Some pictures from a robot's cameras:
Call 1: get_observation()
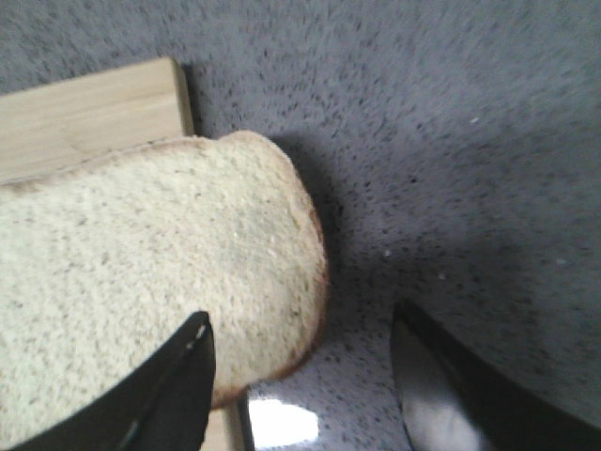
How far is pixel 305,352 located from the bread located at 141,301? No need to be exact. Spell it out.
Three inches
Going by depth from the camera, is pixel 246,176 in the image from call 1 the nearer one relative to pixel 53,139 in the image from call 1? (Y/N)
Y
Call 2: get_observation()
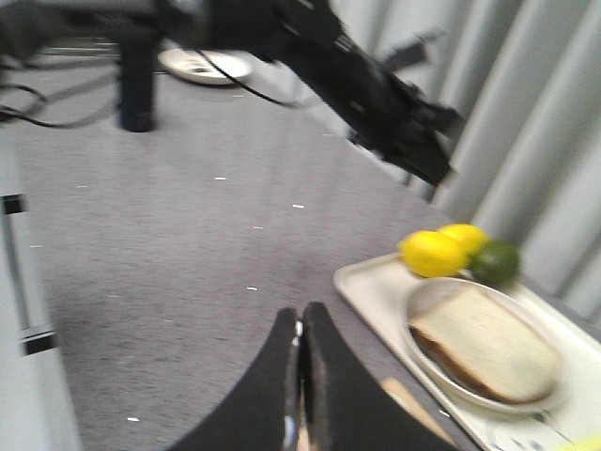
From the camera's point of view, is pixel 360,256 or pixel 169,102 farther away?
Pixel 169,102
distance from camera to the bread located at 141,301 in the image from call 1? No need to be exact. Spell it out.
Seven inches
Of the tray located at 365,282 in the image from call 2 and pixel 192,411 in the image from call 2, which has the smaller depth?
Pixel 192,411 in the image from call 2
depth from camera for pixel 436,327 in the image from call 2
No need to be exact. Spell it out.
Twenty inches
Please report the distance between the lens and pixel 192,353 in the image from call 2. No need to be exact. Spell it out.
Nineteen inches
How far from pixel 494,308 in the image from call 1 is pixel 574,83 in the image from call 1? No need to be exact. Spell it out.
Four inches
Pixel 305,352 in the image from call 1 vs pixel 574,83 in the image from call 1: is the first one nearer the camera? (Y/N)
Y
